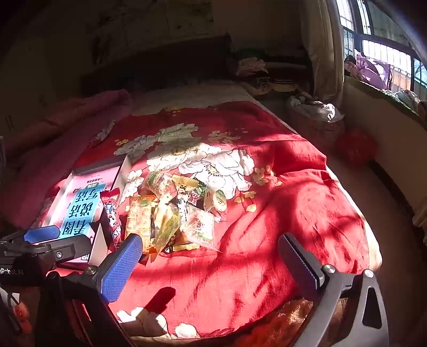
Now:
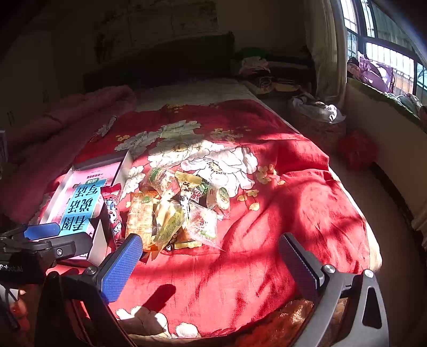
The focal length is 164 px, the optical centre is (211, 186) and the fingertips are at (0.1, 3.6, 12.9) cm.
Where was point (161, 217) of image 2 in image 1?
[159, 220]
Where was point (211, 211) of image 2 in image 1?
[208, 214]
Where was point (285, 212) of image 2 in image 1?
[282, 213]
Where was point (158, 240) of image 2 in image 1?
[157, 242]
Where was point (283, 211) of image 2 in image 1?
[280, 212]
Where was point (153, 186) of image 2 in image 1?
[151, 190]
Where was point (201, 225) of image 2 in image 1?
[198, 227]
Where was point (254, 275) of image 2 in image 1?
[251, 276]
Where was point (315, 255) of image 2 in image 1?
[314, 255]
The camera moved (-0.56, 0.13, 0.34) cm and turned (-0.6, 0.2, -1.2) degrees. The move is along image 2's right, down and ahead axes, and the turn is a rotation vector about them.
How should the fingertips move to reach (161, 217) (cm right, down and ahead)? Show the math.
Match in image 1: (159, 220)
Lens distortion: small
Without the rotation = (159, 220) rotated by (0.6, -0.2, 1.2) degrees = (158, 217)
Parallax in x = 158 - 161 = -3 px, too small to triangulate
Estimated depth ≈ 20.9 cm
Right of the camera ≈ -6.7 cm
Down from the camera ≈ 4.1 cm
Offset = (right, down, depth) - fingertips = (-6.7, 4.1, 20.9) - (0.1, 3.6, 12.9) = (-6.8, 0.5, 8.0) cm
Between the fingers? no
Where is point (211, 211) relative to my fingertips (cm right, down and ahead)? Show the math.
Match in image 1: (208, 214)
Lens distortion: small
Without the rotation = (208, 214) rotated by (0.6, -0.2, 1.2) degrees = (207, 212)
Parallax in x = 207 - 211 = -4 px, too small to triangulate
Estimated depth ≈ 22.3 cm
Right of the camera = (x - centre x) · depth / focal length = (211 - 211) · 22.3 / 164 = 0.0 cm
Down from the camera = (y - centre y) · depth / focal length = (211 - 186) · 22.3 / 164 = 3.4 cm
Offset = (right, down, depth) - fingertips = (0.0, 3.4, 22.3) - (0.1, 3.6, 12.9) = (-0.1, -0.2, 9.4) cm
Between the fingers? no
